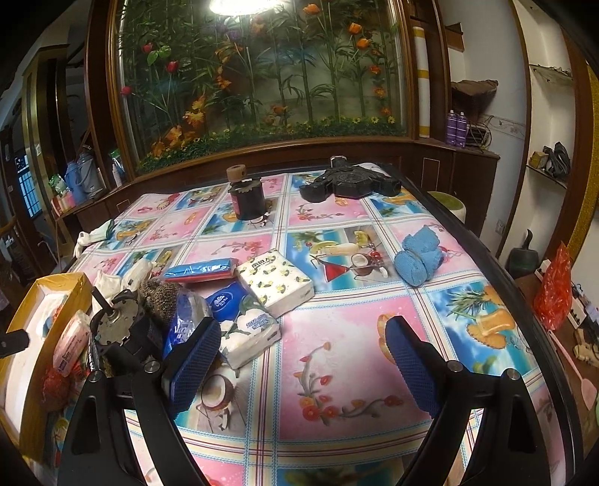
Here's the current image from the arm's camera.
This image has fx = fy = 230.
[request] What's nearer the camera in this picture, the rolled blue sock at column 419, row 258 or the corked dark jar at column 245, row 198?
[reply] the rolled blue sock
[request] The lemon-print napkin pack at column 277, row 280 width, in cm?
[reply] 5.0 cm
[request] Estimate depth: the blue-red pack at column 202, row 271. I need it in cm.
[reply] 21.5 cm
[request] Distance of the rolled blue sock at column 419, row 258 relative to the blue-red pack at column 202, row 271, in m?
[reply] 0.215 m
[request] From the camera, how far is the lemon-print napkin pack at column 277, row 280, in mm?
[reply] 213 mm
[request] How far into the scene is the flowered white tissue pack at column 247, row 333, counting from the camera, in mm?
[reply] 168 mm
